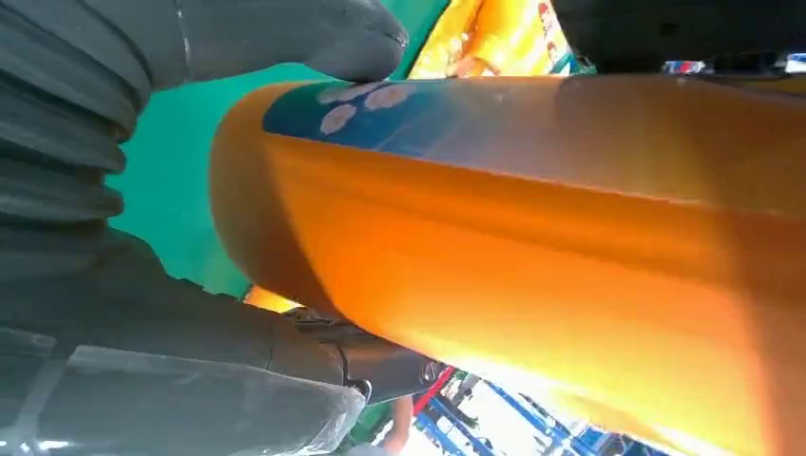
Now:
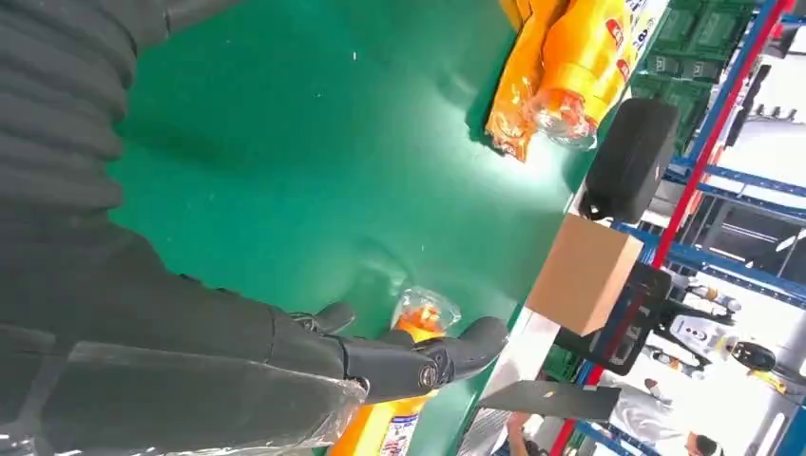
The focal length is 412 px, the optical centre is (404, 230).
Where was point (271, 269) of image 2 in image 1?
[132, 200]
